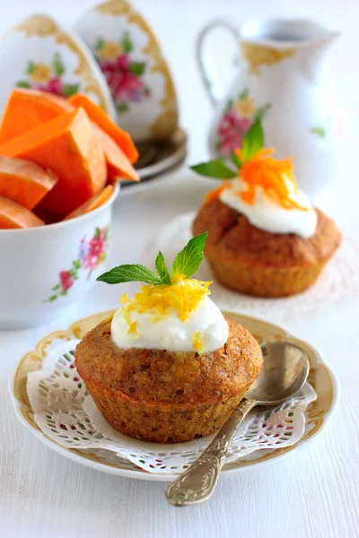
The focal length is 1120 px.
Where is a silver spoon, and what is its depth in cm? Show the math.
Location: (259, 394)
Edges: (175, 505), (299, 349)
Span in the image = sqrt((299 - 175)^2 + (505 - 349)^2) = 199 px
True span: about 8.8 cm
Distance from the camera = focal length * true span / span in the image = 1120 * 8.8 / 199 = 49.5 cm
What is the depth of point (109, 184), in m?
0.60
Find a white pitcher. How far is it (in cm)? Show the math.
Location: (280, 96)
Edges: (246, 22), (321, 187)
Span in the image = sqrt((321 - 246)^2 + (187 - 22)^2) = 181 px
True span: about 11.5 cm
Distance from the camera = focal length * true span / span in the image = 1120 * 11.5 / 181 = 71.2 cm
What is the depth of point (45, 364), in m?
0.51
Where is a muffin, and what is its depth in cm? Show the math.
Location: (167, 361)
Edges: (75, 365), (262, 358)
Span in the image = sqrt((262 - 75)^2 + (365 - 358)^2) = 187 px
True span: about 7.8 cm
Distance from the camera = focal length * true span / span in the image = 1120 * 7.8 / 187 = 46.7 cm
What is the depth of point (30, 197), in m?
0.55
